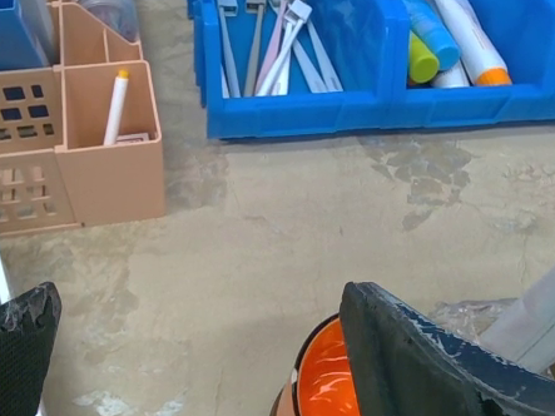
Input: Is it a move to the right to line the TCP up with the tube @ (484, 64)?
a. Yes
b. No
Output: a
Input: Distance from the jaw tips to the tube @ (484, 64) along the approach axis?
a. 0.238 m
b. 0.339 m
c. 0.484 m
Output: b
